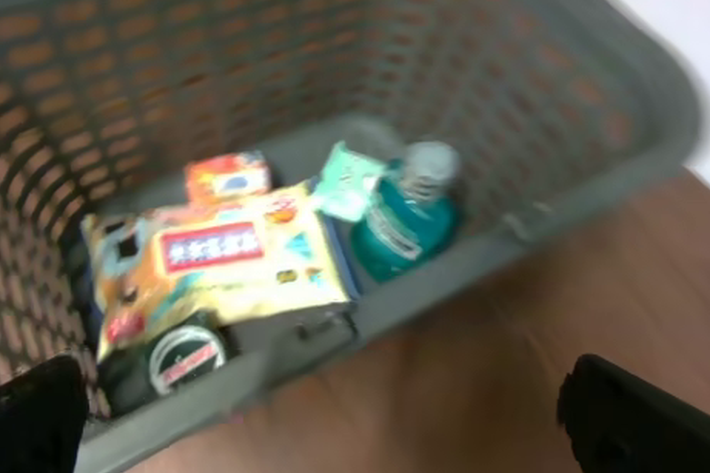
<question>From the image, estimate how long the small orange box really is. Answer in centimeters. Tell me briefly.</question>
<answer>I'd put the small orange box at 7.6 cm.</answer>
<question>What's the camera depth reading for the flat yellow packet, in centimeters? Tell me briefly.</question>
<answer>It's roughly 41.8 cm from the lens.</answer>
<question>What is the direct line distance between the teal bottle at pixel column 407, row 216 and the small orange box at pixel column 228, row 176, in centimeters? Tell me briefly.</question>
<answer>Around 18.0 cm, point to point.</answer>
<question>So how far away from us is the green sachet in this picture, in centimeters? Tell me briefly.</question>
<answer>The camera is 49.0 cm from the green sachet.</answer>
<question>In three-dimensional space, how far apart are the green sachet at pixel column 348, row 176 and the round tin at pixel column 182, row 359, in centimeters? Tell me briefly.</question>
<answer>It's about 22.5 cm.</answer>
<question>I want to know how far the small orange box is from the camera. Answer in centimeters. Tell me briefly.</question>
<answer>Approximately 46.2 cm.</answer>
